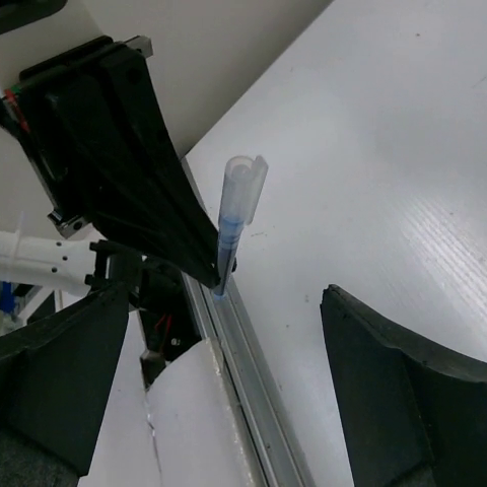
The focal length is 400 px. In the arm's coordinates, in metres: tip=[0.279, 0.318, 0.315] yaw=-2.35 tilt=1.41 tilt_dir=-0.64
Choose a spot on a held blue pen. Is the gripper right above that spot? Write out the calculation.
Held blue pen: pixel (235, 218)
Where the gripper would land: (444, 385)
Offset right in the image ~ 0.007 m (measured parallel to the ground, though from here the point appears left of the landing spot)
Offset up in the image ~ 0.028 m
Image right, in the arm's axes = (cos(yaw), sin(yaw)) = (cos(-2.35), sin(-2.35)) = (-0.703, -0.711)
Image up, in the arm's axes = (-sin(yaw), cos(yaw)) = (0.711, -0.703)
Move = offset right * image right + offset up * image up = 0.007 * (-0.703, -0.711) + 0.028 * (0.711, -0.703) = (0.015, -0.025) m
Target = tip + move = (0.279, 0.318) + (0.015, -0.025) = (0.294, 0.293) m
Distance to move = sqrt(0.015**2 + (-0.025)**2) = 0.029 m
Lined up (within 0.02 m)? 0.029 >= 0.02, so no
